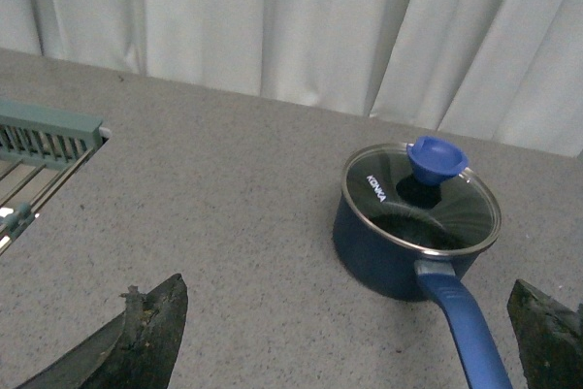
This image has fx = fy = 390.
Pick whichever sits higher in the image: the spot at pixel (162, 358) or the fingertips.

the fingertips

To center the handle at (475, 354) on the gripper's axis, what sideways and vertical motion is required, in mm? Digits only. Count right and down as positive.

100, 139

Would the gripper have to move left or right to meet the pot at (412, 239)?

right

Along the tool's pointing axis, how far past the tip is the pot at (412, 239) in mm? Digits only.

212

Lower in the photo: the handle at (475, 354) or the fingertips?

the handle at (475, 354)

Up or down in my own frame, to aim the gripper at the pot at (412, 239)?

down

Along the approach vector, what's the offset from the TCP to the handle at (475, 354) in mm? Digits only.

97

